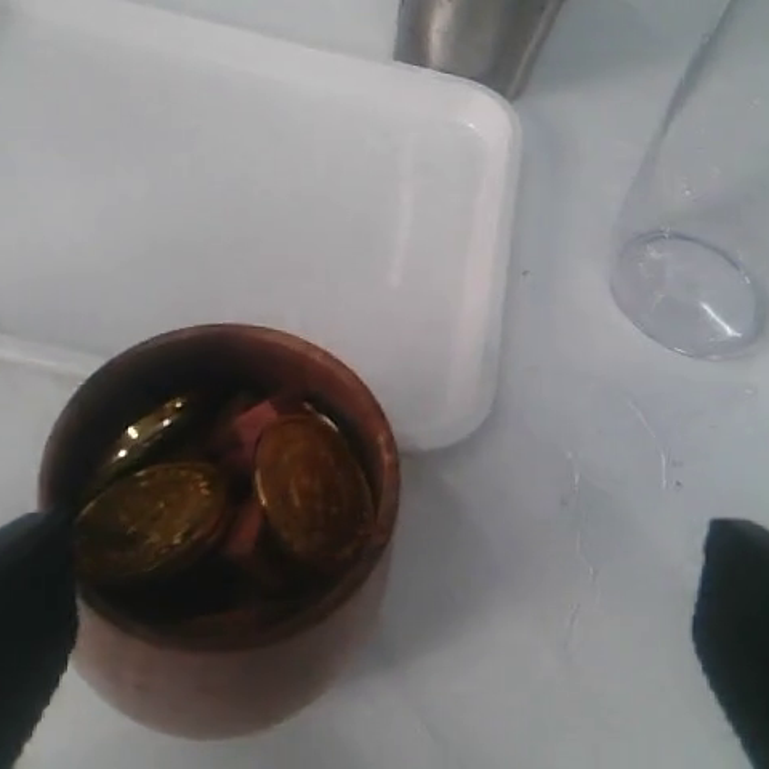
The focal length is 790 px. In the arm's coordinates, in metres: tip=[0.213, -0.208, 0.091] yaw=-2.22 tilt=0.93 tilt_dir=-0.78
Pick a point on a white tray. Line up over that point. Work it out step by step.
White tray: pixel (185, 191)
Going straight down, the gripper lands at: (354, 608)
Offset right in the image ≈ -0.053 m
Offset up in the image ≈ 0.164 m
Image right, in the arm's axes = (cos(yaw), sin(yaw)) = (cos(-2.22), sin(-2.22)) = (-0.605, -0.797)
Image up, in the arm's axes = (-sin(yaw), cos(yaw)) = (0.797, -0.605)
Move = offset right × image right + offset up × image up = -0.053 × (-0.605, -0.797) + 0.164 × (0.797, -0.605) = (0.163, -0.057) m
Goal = tip + move = (0.213, -0.208) + (0.163, -0.057) = (0.376, -0.265) m
Distance to move = √(0.163² + (-0.057)²) = 0.173 m
Lined up already (within 0.02 m)? 0.173 ≥ 0.02, so no
